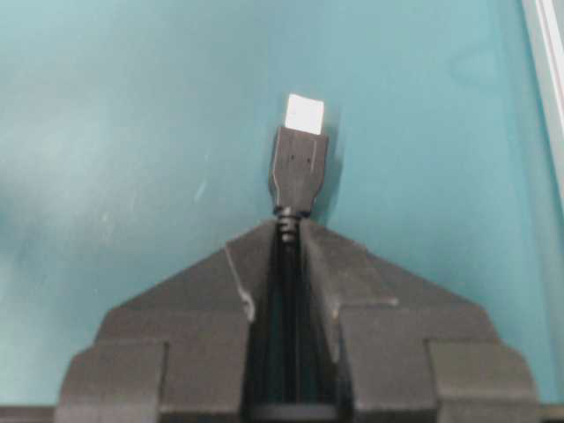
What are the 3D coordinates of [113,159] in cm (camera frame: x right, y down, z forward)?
(-4.3, -1.6, 15.1)

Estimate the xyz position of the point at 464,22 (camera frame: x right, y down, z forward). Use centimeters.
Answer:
(5.7, -6.0, 17.4)

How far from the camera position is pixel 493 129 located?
16.0 centimetres

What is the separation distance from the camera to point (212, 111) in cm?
15.8

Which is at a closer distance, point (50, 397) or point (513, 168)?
point (50, 397)

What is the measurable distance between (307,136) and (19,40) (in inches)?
3.40

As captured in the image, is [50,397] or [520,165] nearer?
[50,397]

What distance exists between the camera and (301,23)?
6.76 inches

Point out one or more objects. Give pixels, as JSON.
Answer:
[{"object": "wire", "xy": [298, 167]}]

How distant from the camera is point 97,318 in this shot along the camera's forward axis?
145mm

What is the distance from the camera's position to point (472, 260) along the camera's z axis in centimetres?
14.4

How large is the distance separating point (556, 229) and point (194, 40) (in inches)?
4.43

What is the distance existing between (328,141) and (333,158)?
0.41 inches

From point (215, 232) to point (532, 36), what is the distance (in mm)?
112

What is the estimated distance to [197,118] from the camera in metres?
0.157

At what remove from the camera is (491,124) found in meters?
0.160

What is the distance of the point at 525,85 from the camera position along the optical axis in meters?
0.166
